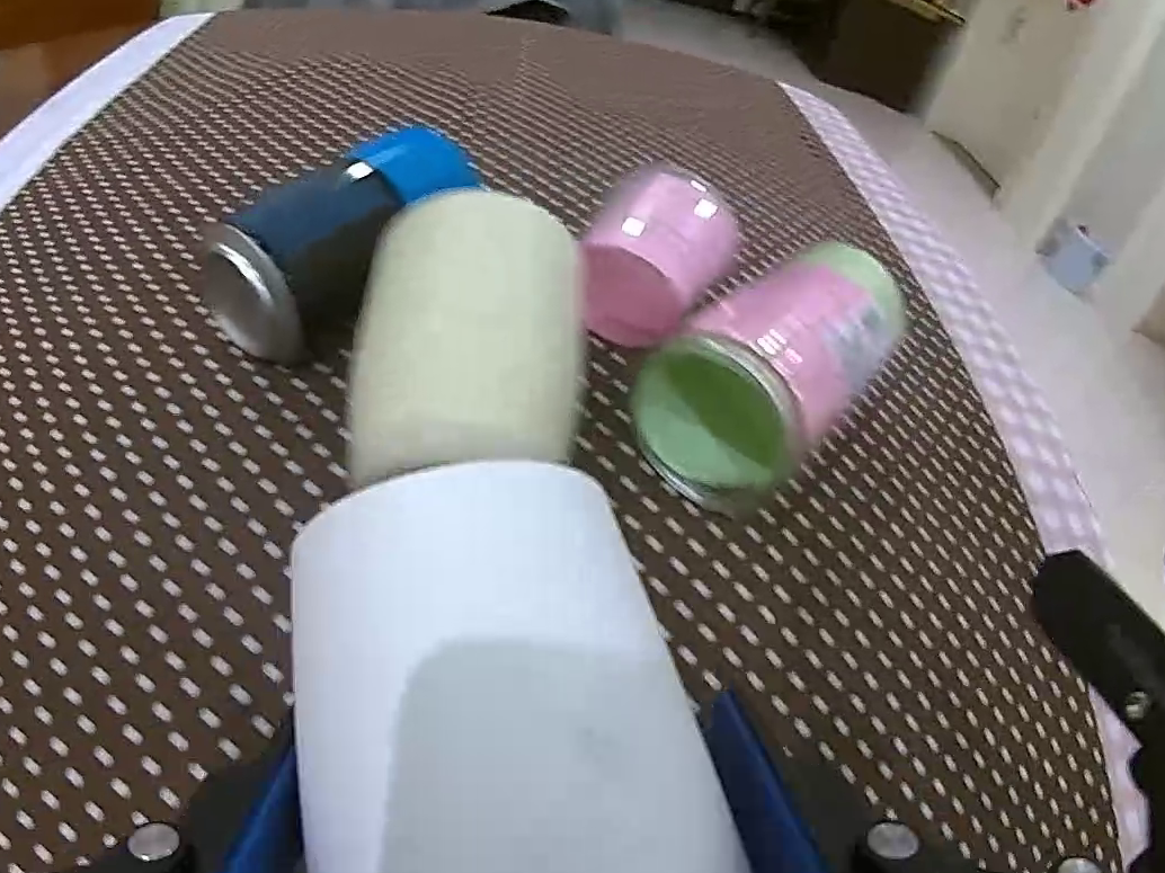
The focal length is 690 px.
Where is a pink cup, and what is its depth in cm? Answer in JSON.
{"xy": [660, 252], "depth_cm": 25.9}
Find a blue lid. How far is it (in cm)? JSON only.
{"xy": [419, 161], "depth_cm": 25.3}
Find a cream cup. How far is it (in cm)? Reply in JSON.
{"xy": [469, 337], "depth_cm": 19.2}
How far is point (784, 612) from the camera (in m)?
0.235
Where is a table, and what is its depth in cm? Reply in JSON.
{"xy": [7, 472], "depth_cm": 21.6}
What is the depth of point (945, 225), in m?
2.110
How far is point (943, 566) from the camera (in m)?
0.258
